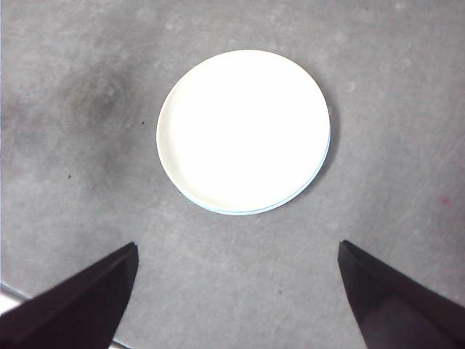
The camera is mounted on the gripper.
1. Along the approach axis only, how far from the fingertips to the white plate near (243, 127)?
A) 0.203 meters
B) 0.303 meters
B)
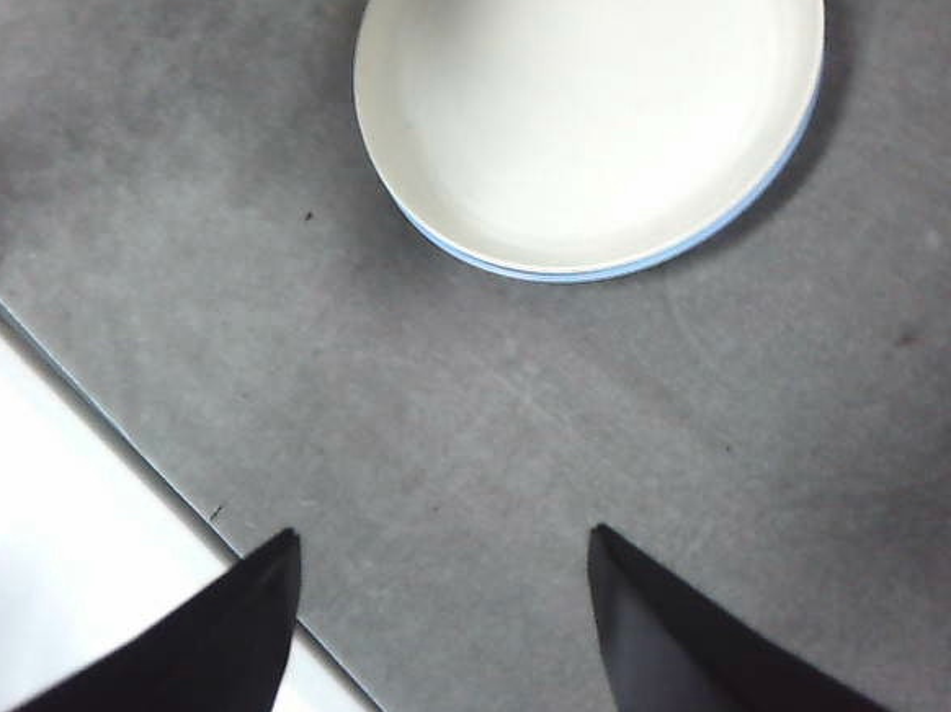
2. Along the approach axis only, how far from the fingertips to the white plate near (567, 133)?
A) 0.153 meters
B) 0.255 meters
B)
